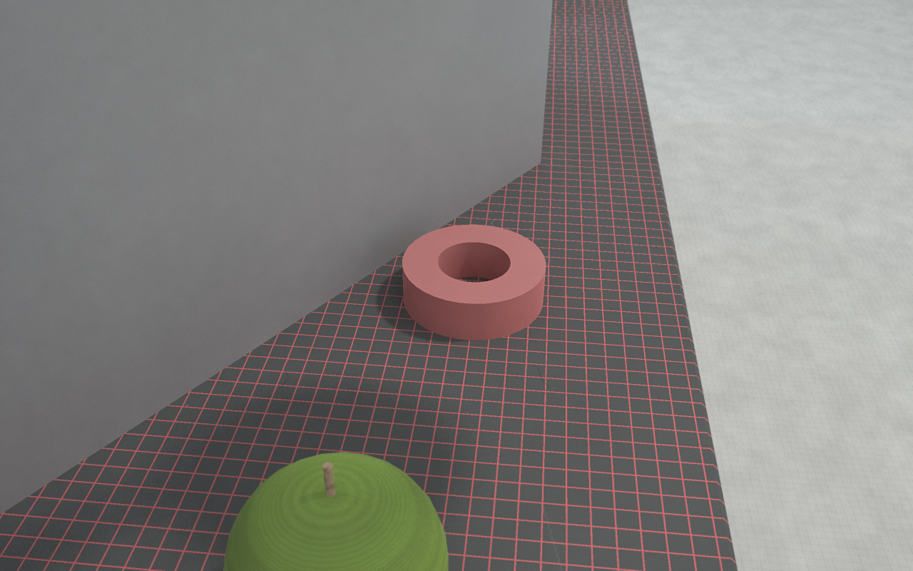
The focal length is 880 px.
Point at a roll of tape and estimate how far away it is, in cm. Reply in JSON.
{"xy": [473, 300], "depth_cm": 36.0}
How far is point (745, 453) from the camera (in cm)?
123.3
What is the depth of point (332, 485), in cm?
22.3
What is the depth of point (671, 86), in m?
2.34
